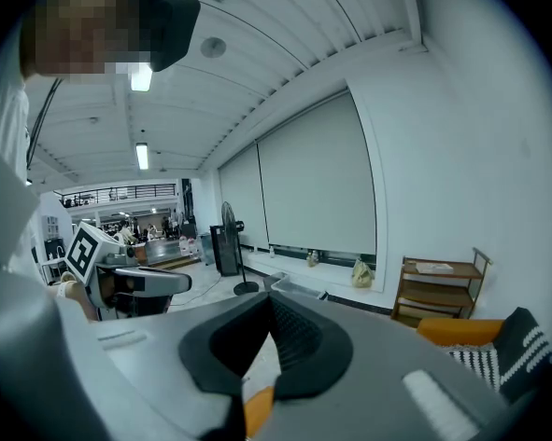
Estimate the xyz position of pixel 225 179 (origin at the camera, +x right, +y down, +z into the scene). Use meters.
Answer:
(-1.275, -1.047, 3.382)

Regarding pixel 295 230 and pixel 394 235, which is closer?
pixel 394 235

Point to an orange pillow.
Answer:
[460, 330]

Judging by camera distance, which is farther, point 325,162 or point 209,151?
point 209,151

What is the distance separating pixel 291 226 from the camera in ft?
6.975

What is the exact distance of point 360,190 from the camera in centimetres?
137.6

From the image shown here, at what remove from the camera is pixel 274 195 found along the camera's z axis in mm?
2295

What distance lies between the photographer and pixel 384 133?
995 millimetres

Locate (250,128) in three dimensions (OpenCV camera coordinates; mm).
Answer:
(-411, -1548, 2093)

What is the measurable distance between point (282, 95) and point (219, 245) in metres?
2.774

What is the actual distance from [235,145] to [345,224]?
92.97 inches

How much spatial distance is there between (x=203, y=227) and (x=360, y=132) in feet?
15.708

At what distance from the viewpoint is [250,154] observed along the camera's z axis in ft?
8.420

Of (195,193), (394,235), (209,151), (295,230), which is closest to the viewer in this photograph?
(394,235)

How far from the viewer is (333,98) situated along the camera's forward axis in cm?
133.6

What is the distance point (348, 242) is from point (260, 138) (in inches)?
86.70

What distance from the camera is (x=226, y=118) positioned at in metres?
2.065

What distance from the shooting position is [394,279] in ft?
3.556
